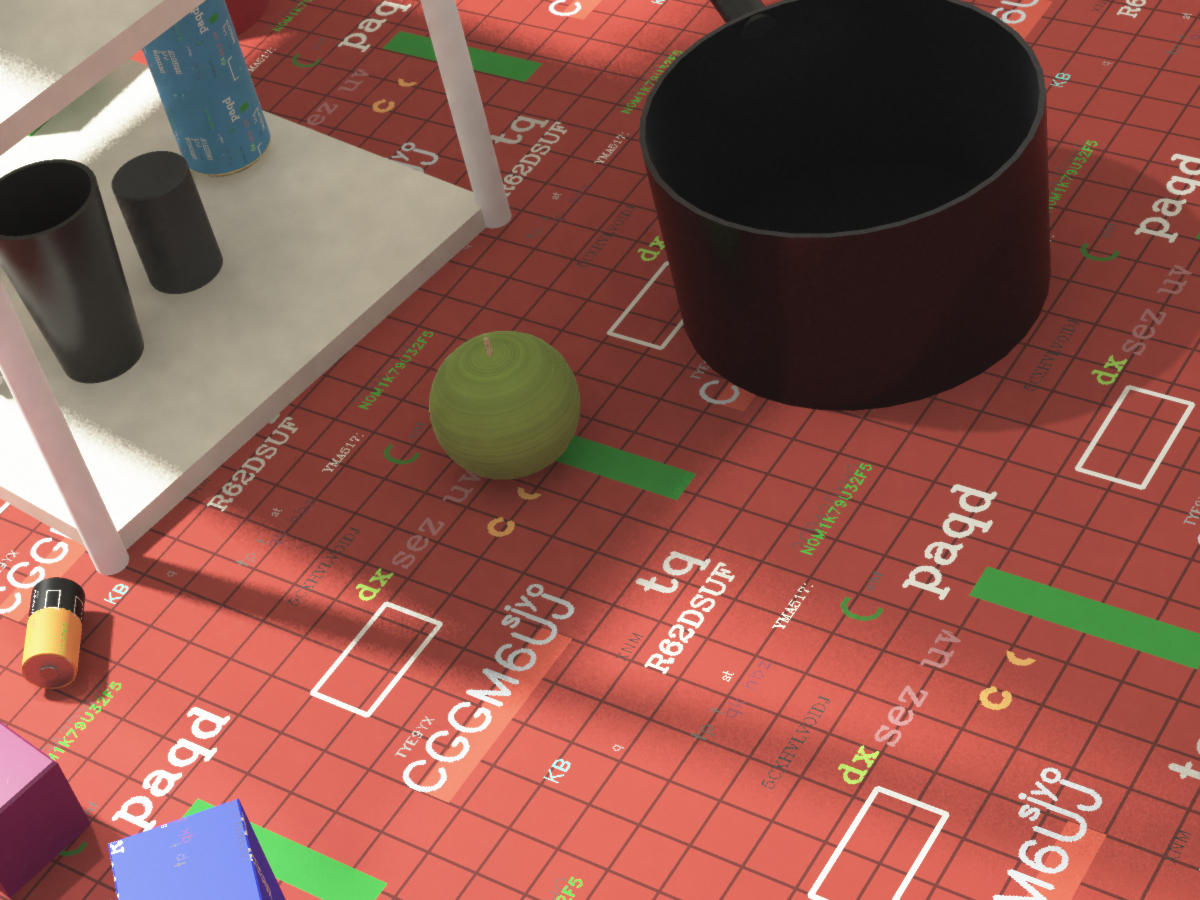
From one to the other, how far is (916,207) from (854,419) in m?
0.159

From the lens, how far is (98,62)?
1079mm

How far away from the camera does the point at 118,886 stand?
37.47 inches

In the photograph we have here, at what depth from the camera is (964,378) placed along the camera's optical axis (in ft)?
3.875

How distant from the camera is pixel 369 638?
1132mm

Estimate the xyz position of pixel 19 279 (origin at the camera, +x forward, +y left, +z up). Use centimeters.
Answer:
(122.5, 29.9, 8.8)

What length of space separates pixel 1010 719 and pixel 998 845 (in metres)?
0.066

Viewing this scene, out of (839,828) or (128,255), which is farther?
(128,255)

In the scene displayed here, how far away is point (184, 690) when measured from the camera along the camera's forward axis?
3.705 feet

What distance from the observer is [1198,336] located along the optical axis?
46.33 inches

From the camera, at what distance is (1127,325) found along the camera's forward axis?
119.1 centimetres

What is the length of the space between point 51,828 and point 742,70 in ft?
1.724

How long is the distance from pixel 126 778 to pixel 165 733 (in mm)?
29

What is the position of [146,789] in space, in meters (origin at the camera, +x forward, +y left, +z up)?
(1.090, 0.207, -0.155)

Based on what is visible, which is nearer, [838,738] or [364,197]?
[838,738]

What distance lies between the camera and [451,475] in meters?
1.201

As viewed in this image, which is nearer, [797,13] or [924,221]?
[924,221]
